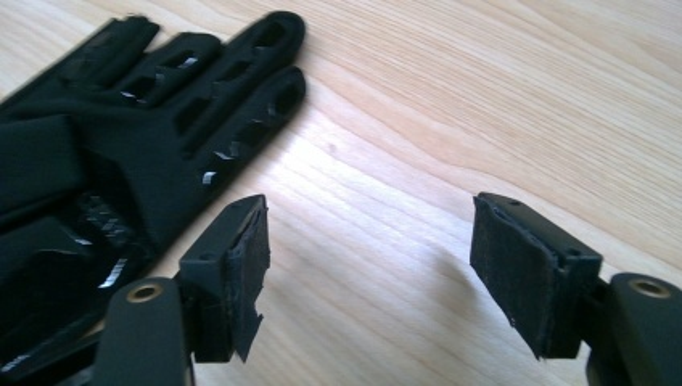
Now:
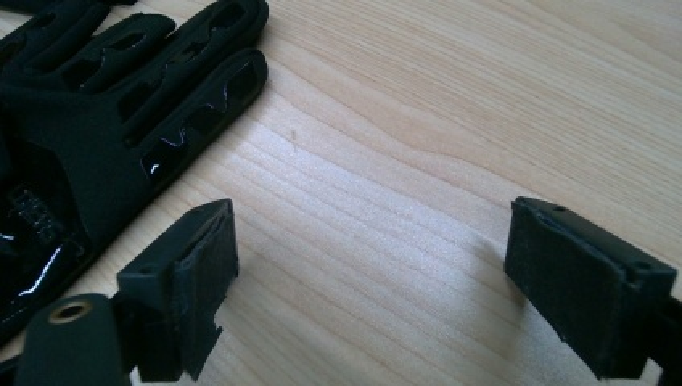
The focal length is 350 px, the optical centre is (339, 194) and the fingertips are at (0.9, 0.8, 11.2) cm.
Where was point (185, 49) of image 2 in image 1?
[232, 66]
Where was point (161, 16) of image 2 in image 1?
[208, 35]
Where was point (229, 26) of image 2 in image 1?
[272, 45]
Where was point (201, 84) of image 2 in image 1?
[248, 100]
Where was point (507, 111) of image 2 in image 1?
[531, 128]
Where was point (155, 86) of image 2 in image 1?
[207, 101]
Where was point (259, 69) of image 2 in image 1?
[299, 86]
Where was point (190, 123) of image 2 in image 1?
[240, 137]
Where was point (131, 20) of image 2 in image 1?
[180, 38]
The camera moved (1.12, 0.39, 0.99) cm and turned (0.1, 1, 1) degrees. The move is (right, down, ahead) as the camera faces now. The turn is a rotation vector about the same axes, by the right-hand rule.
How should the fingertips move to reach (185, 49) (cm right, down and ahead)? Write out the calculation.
In image 1: (232, 66)
Lens distortion: small
Corrected for the turn = (232, 66) rotated by (-0.1, -1, -1) degrees = (223, 68)
Shift in x = 223 - 185 = 38 px
Pixels from centre = 223 - 339 = -116 px
Depth = (focal length · move right - pixels from centre · move ahead) / shift = (350 · 1.12 - (-116) · 0.99) / 38 = (392 - (-114.84)) / 38 = 506.84 / 38 = 13.3 cm
Right of the camera = (x - centre x) · depth / focal length = (185 - 339) · 13.3 / 350 = -5.9 cm
Down from the camera = (y - centre y) · depth / focal length = (49 - 194) · 13.3 / 350 = -5.5 cm
From the fingertips = (right, down, depth) - fingertips = (-5.9, -5.5, 13.3) - (0.9, 0.8, 11.2) = (-6.8, -6.3, 2.1) cm
Between the fingers? no
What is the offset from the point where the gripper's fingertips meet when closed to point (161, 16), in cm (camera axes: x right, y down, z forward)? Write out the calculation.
In image 1: (208, 35)
Lens distortion: small
Corrected for the turn = (208, 35) rotated by (-0.1, -1, -1) degrees = (198, 37)
Shift in x = 198 - 161 = 37 px
Pixels from centre = 198 - 339 = -141 px
Depth = (focal length · move right - pixels from centre · move ahead) / shift = (350 · 1.12 - (-141) · 0.99) / 37 = (392 - (-139.59)) / 37 = 531.59 / 37 = 14.4 cm
Right of the camera = (x - centre x) · depth / focal length = (161 - 339) · 14.4 / 350 = -7.3 cm
Down from the camera = (y - centre y) · depth / focal length = (16 - 194) · 14.4 / 350 = -7.3 cm
From the fingertips = (right, down, depth) - fingertips = (-7.3, -7.3, 14.4) - (0.9, 0.8, 11.2) = (-8.2, -8.1, 3.2) cm
Between the fingers? no
